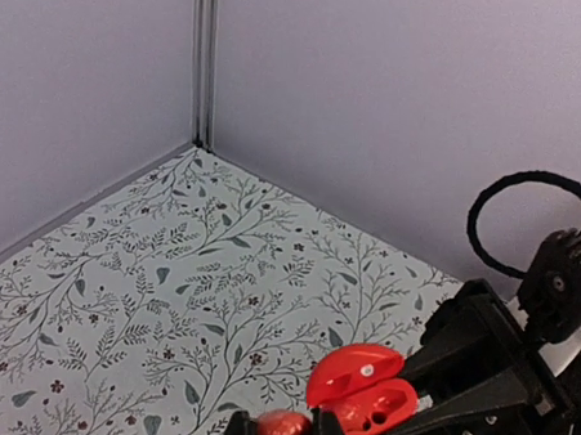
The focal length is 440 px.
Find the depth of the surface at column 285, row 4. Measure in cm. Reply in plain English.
Its depth is about 65.5 cm.

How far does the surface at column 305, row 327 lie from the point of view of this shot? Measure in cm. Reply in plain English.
The surface at column 305, row 327 sits about 56.1 cm away.

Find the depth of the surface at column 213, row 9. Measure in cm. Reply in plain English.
Somewhere near 72.9 cm.

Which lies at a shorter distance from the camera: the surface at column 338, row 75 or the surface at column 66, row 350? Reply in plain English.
the surface at column 66, row 350

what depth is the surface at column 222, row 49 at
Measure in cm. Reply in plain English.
77.0 cm, roughly.

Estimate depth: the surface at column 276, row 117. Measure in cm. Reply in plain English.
It's 78.2 cm away.

